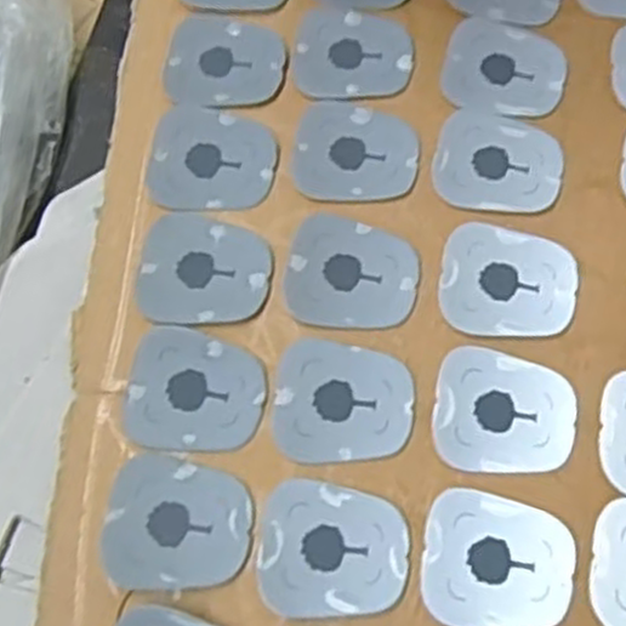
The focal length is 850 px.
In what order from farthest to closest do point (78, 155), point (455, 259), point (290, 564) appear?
point (78, 155) → point (455, 259) → point (290, 564)

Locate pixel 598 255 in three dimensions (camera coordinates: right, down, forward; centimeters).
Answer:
(8.5, -1.7, 25.4)

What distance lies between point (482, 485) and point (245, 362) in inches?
2.90

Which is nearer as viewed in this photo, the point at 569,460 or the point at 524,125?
the point at 569,460

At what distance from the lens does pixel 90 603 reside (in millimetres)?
230

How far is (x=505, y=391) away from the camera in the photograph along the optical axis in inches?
9.61

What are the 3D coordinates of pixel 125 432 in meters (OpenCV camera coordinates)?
(-0.053, 0.033, 0.242)

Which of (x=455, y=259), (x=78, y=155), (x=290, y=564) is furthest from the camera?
(x=78, y=155)

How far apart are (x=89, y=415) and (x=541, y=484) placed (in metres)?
0.128

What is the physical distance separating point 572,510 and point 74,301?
15.4 cm

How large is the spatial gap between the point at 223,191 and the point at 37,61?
0.326 ft

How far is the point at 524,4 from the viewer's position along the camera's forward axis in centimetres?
28.0

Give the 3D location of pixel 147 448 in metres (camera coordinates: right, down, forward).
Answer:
(-0.046, 0.037, 0.241)

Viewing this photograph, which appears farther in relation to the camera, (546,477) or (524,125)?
(524,125)

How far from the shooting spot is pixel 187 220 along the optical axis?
0.842ft

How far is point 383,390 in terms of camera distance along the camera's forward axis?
0.798 ft

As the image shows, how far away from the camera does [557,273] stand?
0.822ft

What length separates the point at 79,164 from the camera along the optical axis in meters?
0.310

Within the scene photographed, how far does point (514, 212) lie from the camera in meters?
0.257

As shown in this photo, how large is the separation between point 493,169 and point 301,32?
0.078 m

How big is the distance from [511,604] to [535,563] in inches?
0.48

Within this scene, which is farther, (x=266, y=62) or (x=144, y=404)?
(x=266, y=62)

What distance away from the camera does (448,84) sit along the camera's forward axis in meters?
0.271
